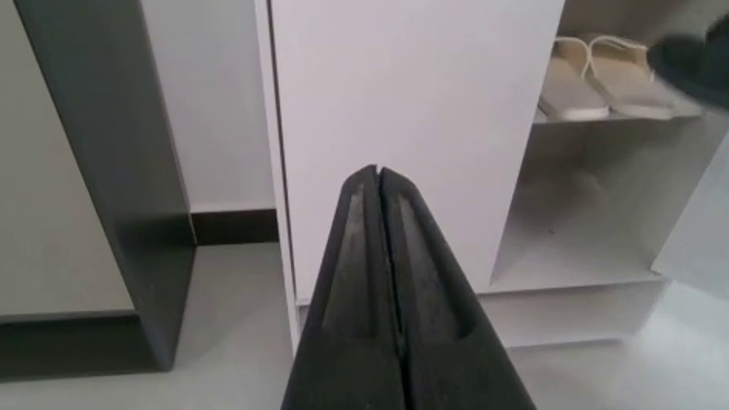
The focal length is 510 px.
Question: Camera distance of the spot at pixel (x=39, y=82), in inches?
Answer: The camera is 15.7 inches from the spot at pixel (x=39, y=82).

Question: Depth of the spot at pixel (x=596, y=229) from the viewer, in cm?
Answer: The spot at pixel (x=596, y=229) sits about 72.2 centimeters away.

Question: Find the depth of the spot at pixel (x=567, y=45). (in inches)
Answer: Its depth is about 24.5 inches.

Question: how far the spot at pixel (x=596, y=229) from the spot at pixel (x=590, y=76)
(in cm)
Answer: approx 22.1 centimeters

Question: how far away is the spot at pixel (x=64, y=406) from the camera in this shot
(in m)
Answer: About 0.642 meters.

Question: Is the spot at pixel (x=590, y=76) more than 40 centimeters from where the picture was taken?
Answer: Yes.

